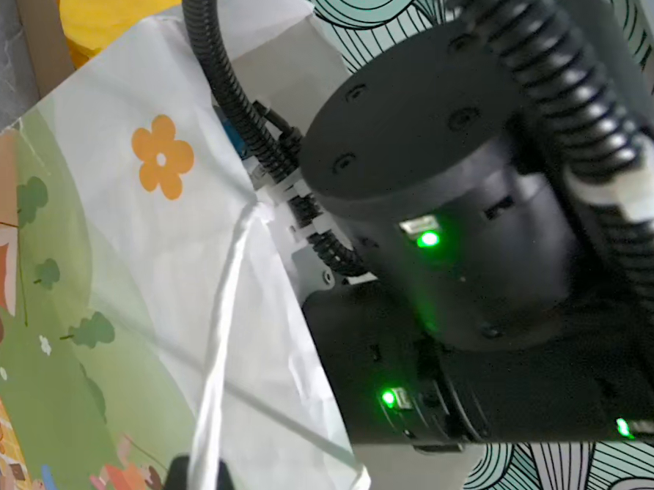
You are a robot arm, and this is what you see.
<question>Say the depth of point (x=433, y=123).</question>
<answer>0.116 meters</answer>
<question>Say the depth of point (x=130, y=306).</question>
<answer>0.167 meters</answer>
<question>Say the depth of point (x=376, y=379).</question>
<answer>0.178 meters</answer>
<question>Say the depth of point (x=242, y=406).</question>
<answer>0.156 meters</answer>
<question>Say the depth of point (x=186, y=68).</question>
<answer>0.142 meters</answer>
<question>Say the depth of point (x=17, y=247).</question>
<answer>0.188 meters</answer>
